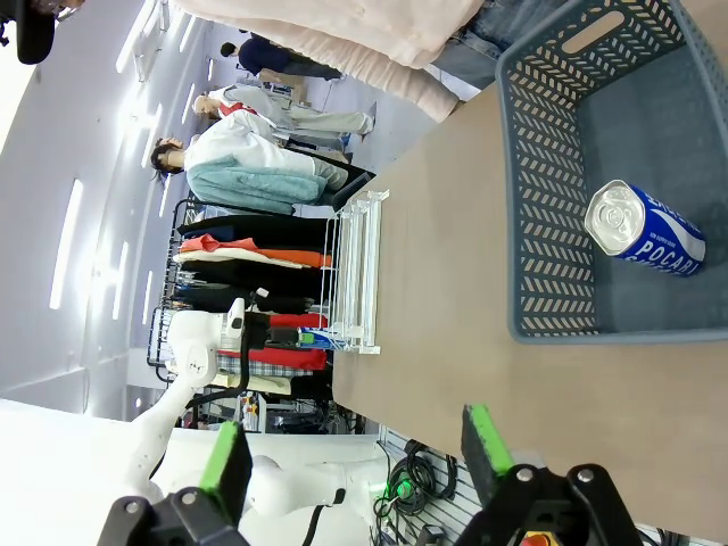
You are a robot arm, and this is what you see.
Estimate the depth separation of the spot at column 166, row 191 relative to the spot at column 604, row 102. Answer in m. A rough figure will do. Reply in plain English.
Close to 4.64 m.

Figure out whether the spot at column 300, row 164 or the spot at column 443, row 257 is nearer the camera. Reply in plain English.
Looks like the spot at column 443, row 257.

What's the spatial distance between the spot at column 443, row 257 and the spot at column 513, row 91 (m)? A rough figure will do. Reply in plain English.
0.35 m or so.

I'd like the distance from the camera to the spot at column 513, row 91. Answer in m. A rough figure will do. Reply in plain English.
Somewhere near 0.40 m.

